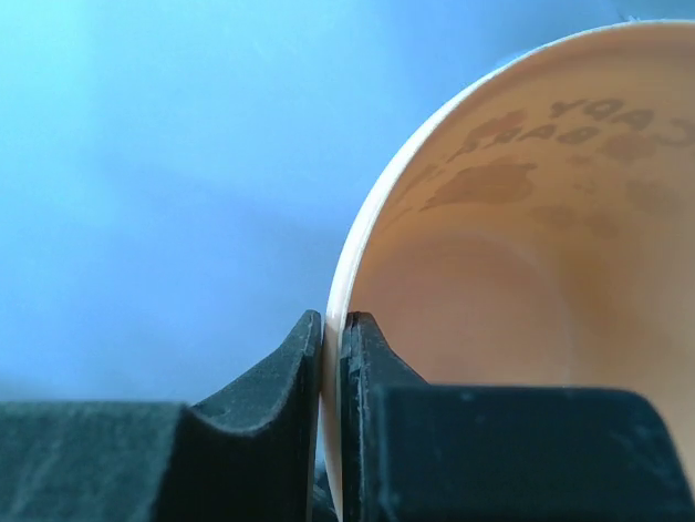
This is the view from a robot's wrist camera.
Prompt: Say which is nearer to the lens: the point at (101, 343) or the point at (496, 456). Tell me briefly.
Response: the point at (496, 456)

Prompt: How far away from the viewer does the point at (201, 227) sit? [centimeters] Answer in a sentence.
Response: I'd say 66.1 centimetres.

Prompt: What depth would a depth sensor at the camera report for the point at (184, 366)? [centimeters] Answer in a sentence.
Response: It's about 73.0 centimetres away.

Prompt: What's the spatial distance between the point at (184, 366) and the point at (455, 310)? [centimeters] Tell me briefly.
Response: About 60.0 centimetres.

